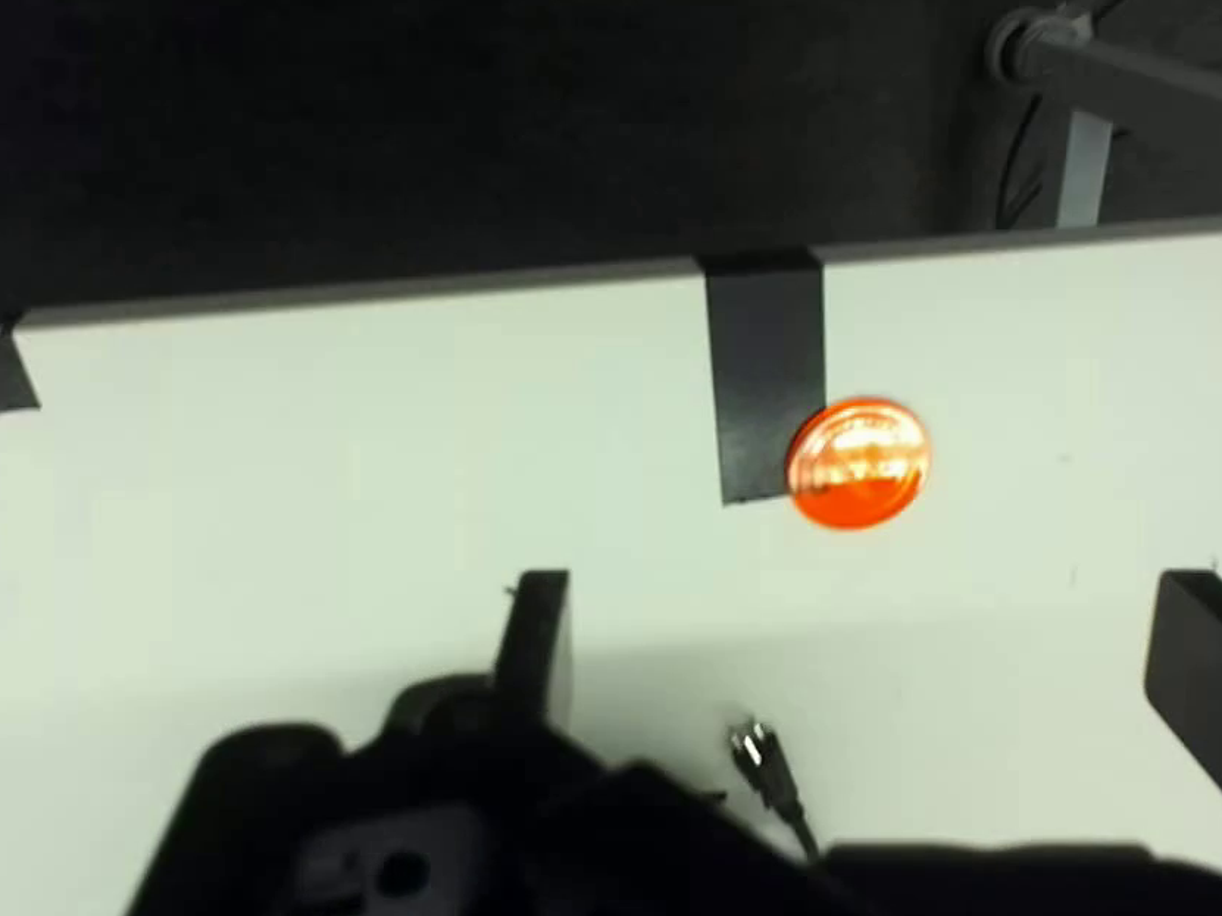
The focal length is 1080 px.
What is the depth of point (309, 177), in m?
1.173
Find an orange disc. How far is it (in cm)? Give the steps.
Location: (860, 444)
Edge pixels: (787, 463), (928, 463)
Size in pixels = 928 − 787 = 141 px
True size ≈ 6.7 cm
Distance = focal length × true size ÷ size in pixels = 1080 × 6.7 ÷ 141 = 51.3 cm
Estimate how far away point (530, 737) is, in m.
0.112
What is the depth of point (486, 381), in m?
0.452
